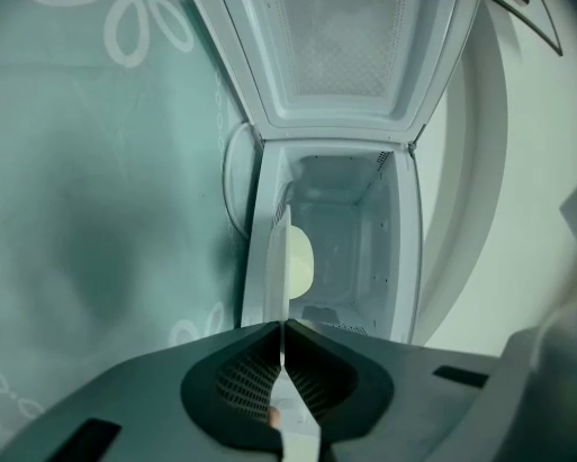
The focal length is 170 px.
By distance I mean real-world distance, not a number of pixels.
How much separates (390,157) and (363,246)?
0.834 ft

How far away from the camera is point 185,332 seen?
135 millimetres

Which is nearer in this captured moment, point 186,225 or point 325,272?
point 186,225

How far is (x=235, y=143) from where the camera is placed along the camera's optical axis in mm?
208

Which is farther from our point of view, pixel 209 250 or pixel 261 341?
pixel 209 250

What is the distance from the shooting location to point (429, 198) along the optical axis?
0.552 m

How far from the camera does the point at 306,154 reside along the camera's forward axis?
0.919ft

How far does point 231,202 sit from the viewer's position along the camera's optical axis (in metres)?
0.210

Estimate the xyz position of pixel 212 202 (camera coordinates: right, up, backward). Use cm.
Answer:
(-8.5, 3.2, -17.8)

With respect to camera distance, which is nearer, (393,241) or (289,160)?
(393,241)

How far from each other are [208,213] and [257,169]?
0.147m

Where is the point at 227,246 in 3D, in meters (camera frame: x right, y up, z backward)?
(-0.081, -0.021, -0.216)

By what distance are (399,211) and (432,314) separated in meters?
0.827

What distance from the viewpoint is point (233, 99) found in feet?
0.618

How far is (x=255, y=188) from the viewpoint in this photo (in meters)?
0.287

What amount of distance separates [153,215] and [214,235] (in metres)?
0.084

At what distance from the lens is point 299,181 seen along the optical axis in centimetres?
40.1
